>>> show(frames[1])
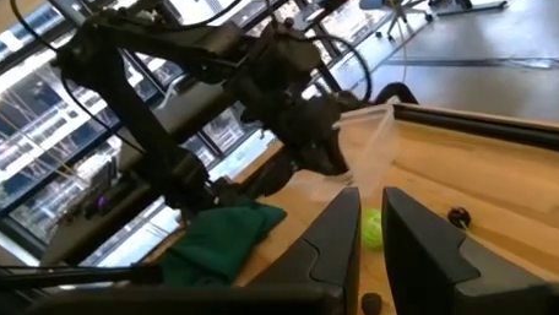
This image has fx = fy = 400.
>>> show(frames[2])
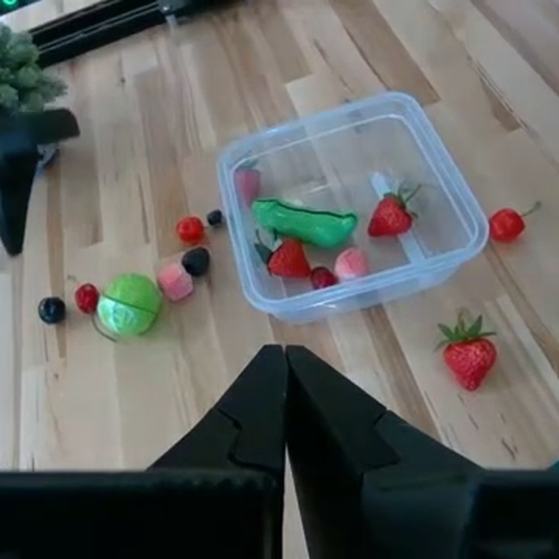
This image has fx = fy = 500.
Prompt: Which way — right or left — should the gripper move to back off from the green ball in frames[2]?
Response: right

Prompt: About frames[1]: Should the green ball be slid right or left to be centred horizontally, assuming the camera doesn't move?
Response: left

